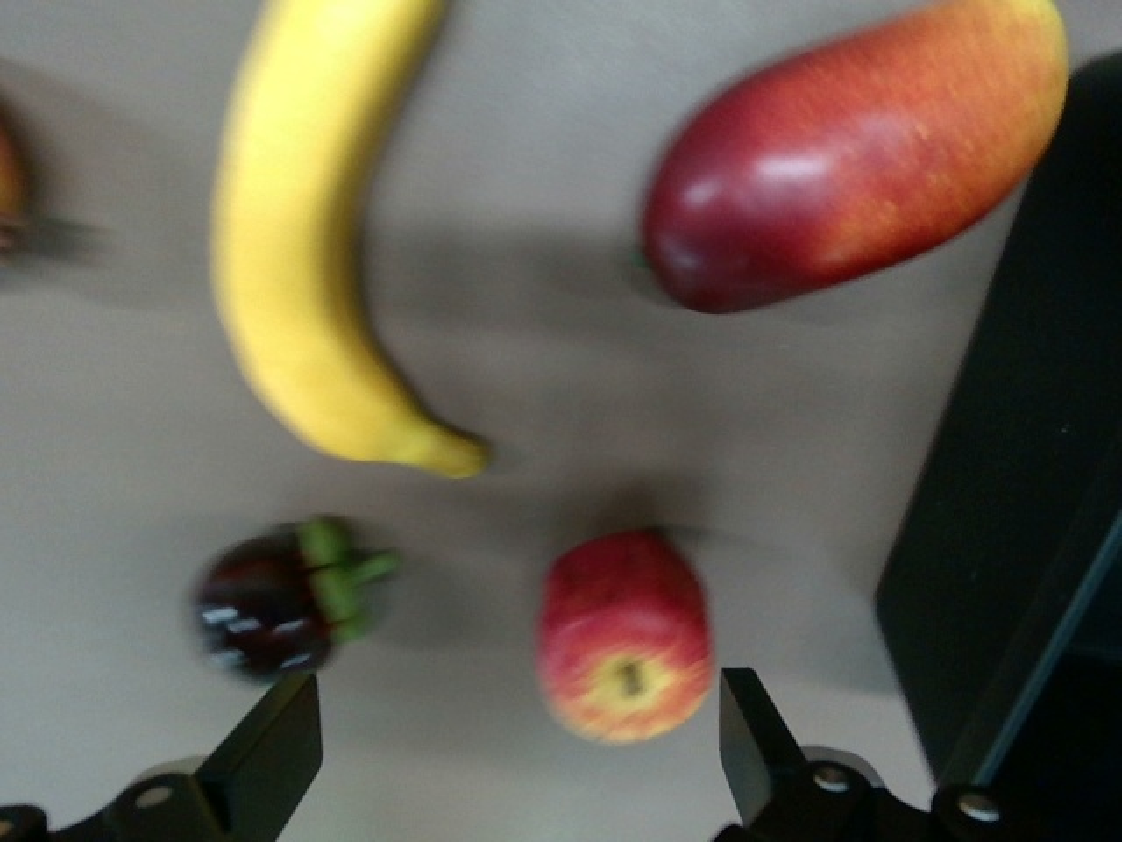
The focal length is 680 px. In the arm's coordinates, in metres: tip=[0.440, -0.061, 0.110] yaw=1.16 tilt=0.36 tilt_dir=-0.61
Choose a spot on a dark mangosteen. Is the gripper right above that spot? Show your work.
Dark mangosteen: pixel (263, 595)
Going straight down, the gripper lands at: (561, 454)
Gap right in the image ≈ -0.111 m
Gap up in the image ≈ -0.038 m
Image right, in the arm's axes = (cos(yaw), sin(yaw)) = (cos(1.16), sin(1.16)) = (0.399, 0.917)
Image up, in the arm's axes = (-sin(yaw), cos(yaw)) = (-0.917, 0.399)
Move = gap right × image right + gap up × image up = -0.111 × (0.399, 0.917) + (-0.038) × (-0.917, 0.399) = (-0.009, -0.117) m
Target = tip + move = (0.440, -0.061) + (-0.009, -0.117) = (0.431, -0.178) m
Distance to move = √((-0.009)² + (-0.117)²) = 0.117 m
Lined up (within 0.02 m)? 0.117 ≥ 0.02, so no
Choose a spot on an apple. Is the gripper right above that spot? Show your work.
Apple: pixel (624, 637)
Going straight down, the gripper lands at: (561, 454)
Gap right in the image ≈ 0.025 m
Gap up in the image ≈ -0.038 m
Image right, in the arm's axes = (cos(yaw), sin(yaw)) = (cos(1.16), sin(1.16)) = (0.399, 0.917)
Image up, in the arm's axes = (-sin(yaw), cos(yaw)) = (-0.917, 0.399)
Move = gap right × image right + gap up × image up = 0.025 × (0.399, 0.917) + (-0.038) × (-0.917, 0.399) = (0.045, 0.008) m
Target = tip + move = (0.440, -0.061) + (0.045, 0.008) = (0.485, -0.053) m
Distance to move = √(0.045² + 0.008²) = 0.046 m
Lined up (within 0.02 m)? 0.046 ≥ 0.02, so no
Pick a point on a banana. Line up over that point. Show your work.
Banana: pixel (305, 246)
Going straight down, the gripper lands at: (561, 454)
Gap right in the image ≈ -0.075 m
Gap up in the image ≈ 0.090 m
Image right, in the arm's axes = (cos(yaw), sin(yaw)) = (cos(1.16), sin(1.16)) = (0.399, 0.917)
Image up, in the arm's axes = (-sin(yaw), cos(yaw)) = (-0.917, 0.399)
Move = gap right × image right + gap up × image up = -0.075 × (0.399, 0.917) + 0.090 × (-0.917, 0.399) = (-0.112, -0.033) m
Target = tip + move = (0.440, -0.061) + (-0.112, -0.033) = (0.328, -0.094) m
Distance to move = √((-0.112)² + (-0.033)²) = 0.117 m
Lined up before the move (within 0.02 m)? 0.117 ≥ 0.02, so no
